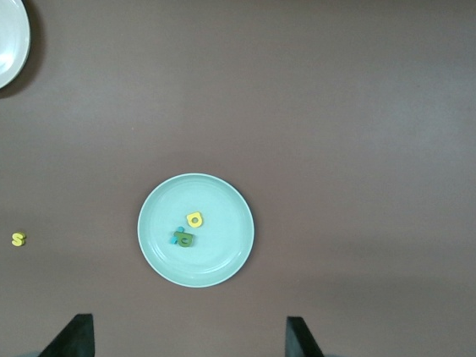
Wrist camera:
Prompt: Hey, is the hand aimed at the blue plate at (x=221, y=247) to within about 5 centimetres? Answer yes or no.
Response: No.

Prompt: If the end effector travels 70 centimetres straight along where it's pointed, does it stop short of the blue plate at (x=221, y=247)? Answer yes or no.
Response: No.

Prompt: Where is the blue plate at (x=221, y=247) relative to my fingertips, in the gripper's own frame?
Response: Right by 2.7 centimetres, down by 6.4 centimetres and forward by 41.0 centimetres.

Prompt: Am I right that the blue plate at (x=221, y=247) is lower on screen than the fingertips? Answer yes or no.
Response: No.

